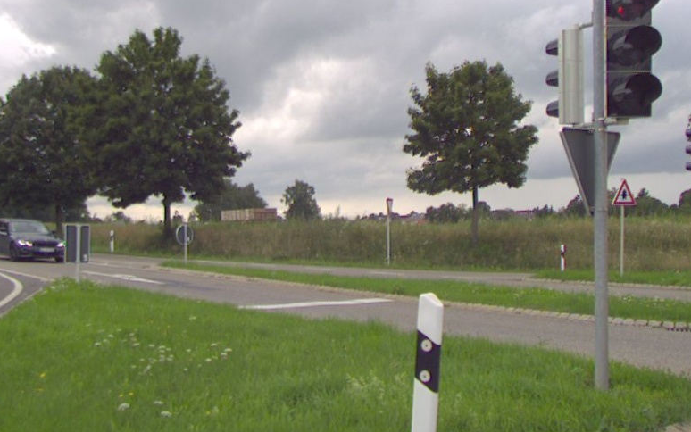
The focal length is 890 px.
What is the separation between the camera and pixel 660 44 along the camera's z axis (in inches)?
296

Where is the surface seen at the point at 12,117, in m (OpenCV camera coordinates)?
(-21.97, -6.26, 56.55)

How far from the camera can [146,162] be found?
41.4 meters

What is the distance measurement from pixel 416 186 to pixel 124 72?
15.6 metres

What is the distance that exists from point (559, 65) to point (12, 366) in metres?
5.31

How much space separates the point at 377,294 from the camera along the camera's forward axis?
1820 centimetres

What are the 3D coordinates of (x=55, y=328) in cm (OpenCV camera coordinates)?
(-309, 116, 917)

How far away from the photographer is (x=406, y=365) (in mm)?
7491

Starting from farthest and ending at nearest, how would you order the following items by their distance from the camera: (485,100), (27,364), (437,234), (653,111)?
1. (437,234)
2. (485,100)
3. (653,111)
4. (27,364)

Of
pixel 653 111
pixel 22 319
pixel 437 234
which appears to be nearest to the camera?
pixel 653 111

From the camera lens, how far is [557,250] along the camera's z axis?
39215 mm

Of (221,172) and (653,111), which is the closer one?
(653,111)

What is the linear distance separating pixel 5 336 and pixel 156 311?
3.07m

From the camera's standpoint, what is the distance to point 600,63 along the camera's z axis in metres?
7.86

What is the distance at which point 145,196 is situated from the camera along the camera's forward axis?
142ft

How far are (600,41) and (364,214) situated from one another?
129ft

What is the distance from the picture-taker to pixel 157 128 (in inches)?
1633

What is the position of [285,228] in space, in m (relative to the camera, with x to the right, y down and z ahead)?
(-2.93, 0.62, 42.16)

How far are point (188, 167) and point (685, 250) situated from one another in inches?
916

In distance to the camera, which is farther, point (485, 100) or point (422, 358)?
point (485, 100)

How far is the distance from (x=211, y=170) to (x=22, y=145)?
62.4 feet

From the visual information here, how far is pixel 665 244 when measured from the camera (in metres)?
41.4

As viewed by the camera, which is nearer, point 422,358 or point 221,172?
point 422,358
